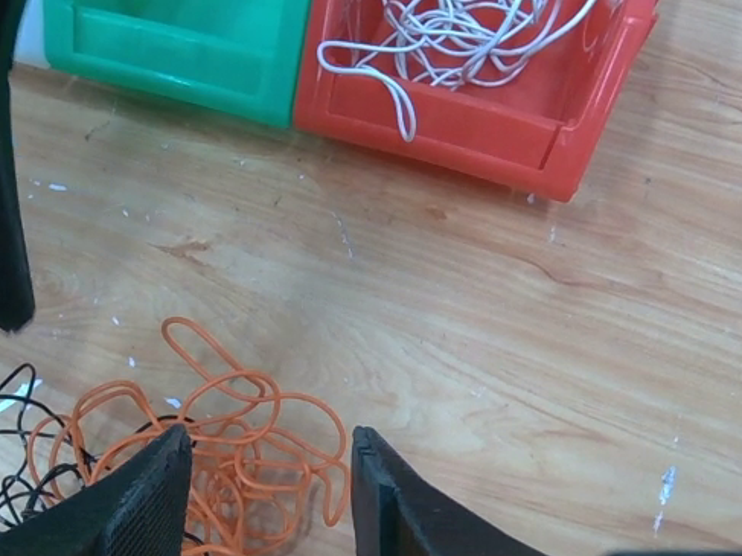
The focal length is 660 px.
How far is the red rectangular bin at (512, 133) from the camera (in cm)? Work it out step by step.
Actual size: about 12.2 cm
Opposite edges: (296, 99), (614, 99)
Apparent size = 614 - 296 = 318 px
Distance from the camera = focal length * actual size / apparent size = 660 * 12.2 / 318 = 25.3 cm
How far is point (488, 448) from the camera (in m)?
0.252
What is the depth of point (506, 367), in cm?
26.3
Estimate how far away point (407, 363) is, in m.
0.267
